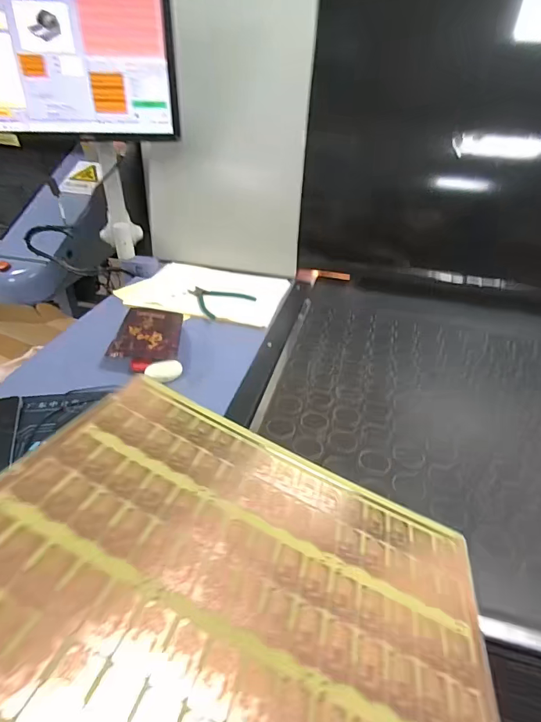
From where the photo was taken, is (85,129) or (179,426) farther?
(85,129)

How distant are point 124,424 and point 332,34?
2.998 feet

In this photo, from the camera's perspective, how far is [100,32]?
0.767 m

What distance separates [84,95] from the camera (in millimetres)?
814

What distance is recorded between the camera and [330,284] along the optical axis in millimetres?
1024

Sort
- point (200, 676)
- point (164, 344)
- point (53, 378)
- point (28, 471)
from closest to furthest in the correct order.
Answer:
1. point (200, 676)
2. point (28, 471)
3. point (53, 378)
4. point (164, 344)

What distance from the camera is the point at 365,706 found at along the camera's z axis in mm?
285

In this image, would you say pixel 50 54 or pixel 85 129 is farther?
pixel 85 129

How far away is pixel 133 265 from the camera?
1009 millimetres

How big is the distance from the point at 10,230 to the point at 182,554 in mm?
1566

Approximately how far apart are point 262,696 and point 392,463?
0.343m

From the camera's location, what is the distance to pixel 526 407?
674mm

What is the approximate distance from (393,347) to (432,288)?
0.257m

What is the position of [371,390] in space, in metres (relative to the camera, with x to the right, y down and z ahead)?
(0.165, 0.048, 0.693)

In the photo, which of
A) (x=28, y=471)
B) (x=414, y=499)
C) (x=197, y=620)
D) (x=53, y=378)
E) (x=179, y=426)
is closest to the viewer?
(x=197, y=620)

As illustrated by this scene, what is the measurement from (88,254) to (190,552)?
1.658 metres

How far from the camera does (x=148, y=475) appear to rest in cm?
37.8

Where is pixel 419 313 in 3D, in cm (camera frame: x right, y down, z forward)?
(32.2, -10.3, 92.0)

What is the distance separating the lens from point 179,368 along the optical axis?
2.394 ft

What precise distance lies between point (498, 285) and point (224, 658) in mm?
913

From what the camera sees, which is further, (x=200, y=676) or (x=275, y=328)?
(x=275, y=328)

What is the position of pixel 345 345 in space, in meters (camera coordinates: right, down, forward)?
(0.141, -0.029, 0.799)

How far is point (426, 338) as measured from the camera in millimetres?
838
